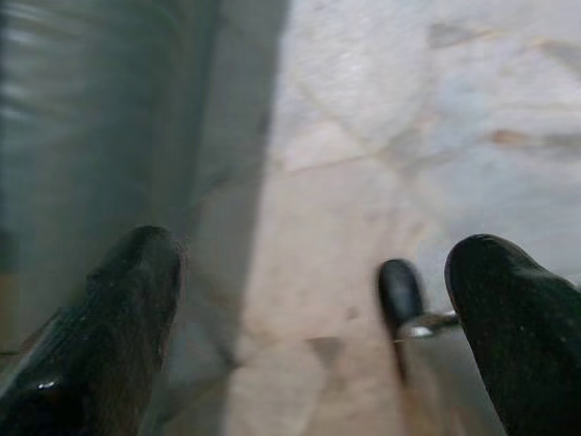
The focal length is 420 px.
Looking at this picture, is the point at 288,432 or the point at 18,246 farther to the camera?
the point at 288,432

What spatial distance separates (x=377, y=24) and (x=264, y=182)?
311 mm

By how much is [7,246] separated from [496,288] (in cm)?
30.1

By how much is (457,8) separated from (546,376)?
0.727 meters

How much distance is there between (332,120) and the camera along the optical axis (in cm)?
68.3

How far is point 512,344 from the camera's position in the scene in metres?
0.075

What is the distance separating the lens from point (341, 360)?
671 millimetres

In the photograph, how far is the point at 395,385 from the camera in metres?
0.659

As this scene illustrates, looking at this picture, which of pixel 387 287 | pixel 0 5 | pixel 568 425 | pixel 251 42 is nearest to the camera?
pixel 568 425

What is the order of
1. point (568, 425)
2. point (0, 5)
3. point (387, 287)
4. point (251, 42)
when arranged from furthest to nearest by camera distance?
point (251, 42) > point (387, 287) > point (0, 5) > point (568, 425)

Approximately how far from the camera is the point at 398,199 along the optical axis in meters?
0.666

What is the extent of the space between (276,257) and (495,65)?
453 millimetres

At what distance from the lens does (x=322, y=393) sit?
674mm

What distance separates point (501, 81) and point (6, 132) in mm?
652

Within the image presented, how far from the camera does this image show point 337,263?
2.217 feet

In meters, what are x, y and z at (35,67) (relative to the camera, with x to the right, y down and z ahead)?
(-0.168, -0.099, 0.278)

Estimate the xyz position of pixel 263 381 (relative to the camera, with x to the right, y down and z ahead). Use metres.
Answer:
(-0.044, 0.268, 0.689)

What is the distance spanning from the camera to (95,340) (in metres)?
0.062

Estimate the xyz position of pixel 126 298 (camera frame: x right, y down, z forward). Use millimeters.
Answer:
(-28, 14, 71)

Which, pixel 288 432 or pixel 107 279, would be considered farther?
pixel 288 432

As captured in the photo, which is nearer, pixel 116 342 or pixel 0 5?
pixel 116 342

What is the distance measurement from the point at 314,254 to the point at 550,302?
0.612 metres

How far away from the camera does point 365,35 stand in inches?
26.83
